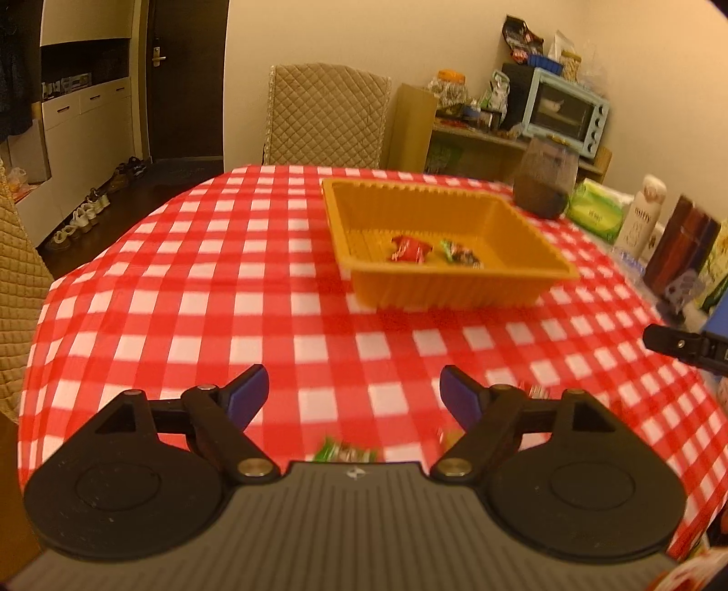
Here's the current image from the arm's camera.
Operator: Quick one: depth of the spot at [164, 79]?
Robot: 225.4 centimeters
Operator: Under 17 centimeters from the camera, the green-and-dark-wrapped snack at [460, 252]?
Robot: no
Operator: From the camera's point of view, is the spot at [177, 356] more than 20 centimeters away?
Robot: yes
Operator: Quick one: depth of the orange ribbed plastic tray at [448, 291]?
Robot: 32.9 centimeters
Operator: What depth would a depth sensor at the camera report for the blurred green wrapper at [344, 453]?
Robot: 20.3 centimeters
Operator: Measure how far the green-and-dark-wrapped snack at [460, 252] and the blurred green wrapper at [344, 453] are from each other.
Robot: 28.7 centimeters
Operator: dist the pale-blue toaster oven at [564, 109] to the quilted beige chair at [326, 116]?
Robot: 100.9 centimeters
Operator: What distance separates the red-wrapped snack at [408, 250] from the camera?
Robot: 38.1 centimeters
